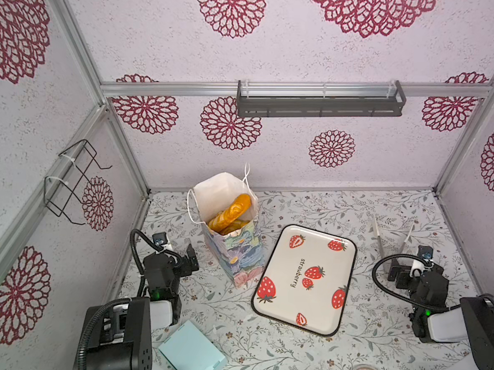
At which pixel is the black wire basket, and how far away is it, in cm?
(66, 201), 76.1 cm
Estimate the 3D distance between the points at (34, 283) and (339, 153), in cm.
99.2
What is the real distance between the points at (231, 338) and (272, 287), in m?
0.192
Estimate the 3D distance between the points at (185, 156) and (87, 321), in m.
0.783
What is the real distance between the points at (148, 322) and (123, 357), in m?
0.071
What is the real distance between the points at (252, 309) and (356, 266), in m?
0.366
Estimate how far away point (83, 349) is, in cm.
41.9
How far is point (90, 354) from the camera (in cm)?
45.5
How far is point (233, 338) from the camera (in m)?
0.876
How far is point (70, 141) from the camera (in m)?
0.842
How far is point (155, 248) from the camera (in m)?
0.783
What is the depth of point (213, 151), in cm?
114.7
